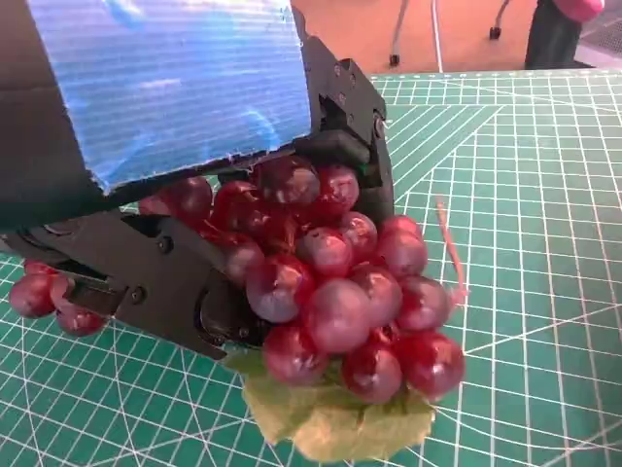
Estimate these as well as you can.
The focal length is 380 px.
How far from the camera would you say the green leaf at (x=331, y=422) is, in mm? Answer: Around 103 mm.
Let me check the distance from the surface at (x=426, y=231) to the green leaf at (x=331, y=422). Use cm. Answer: Around 9.3 cm.
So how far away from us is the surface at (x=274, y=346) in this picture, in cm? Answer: Around 9.8 cm.
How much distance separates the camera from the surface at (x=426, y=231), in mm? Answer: Around 165 mm.
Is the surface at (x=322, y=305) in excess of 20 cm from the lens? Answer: No.
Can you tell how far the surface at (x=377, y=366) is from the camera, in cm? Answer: Around 9.9 cm.
